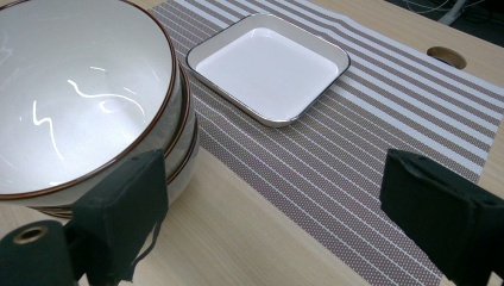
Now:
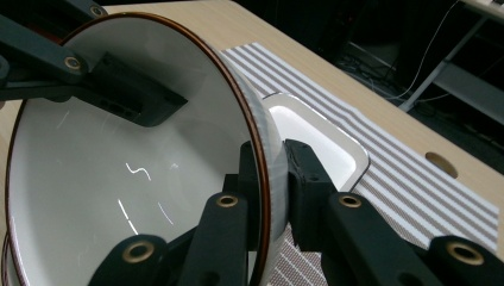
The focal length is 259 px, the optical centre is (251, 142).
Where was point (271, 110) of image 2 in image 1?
[249, 33]
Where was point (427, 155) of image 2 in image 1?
[430, 51]
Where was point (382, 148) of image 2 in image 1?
[372, 51]
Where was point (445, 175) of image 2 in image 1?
[448, 67]
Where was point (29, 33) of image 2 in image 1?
out of view
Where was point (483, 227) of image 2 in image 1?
[484, 111]
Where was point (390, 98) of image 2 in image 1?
[429, 10]
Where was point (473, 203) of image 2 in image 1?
[478, 90]
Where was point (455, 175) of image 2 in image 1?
[463, 66]
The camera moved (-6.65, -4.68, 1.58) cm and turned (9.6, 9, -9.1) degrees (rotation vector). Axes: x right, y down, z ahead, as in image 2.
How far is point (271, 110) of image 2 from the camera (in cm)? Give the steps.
Same point in image 1: (249, 33)
Lens distortion: small
Corrected for the turn = (249, 33) rotated by (-9.6, -9, 9.1) degrees = (222, 78)
Parallax in x = 222 - 271 = -49 px
Pixels from centre = 222 - 251 = -29 px
Depth = (focal length · move right - pixels from centre · move ahead) / parallax = (259 · (-6.65) - (-29) · 1.58) / (-49) = (-1722.35 - (-45.82)) / (-49) = -1676.53 / (-49) = 34.2 cm
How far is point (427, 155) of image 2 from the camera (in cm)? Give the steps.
Same point in image 1: (430, 51)
Lens distortion: small
Corrected for the turn = (430, 51) rotated by (-9.6, -9, 9.1) degrees = (378, 126)
Parallax in x = 378 - 427 = -49 px
Pixels from centre = 378 - 251 = 127 px
Depth = (focal length · move right - pixels from centre · move ahead) / parallax = (259 · (-6.65) - 127 · 1.58) / (-49) = (-1722.35 - 200.66) / (-49) = -1923.01 / (-49) = 39.2 cm
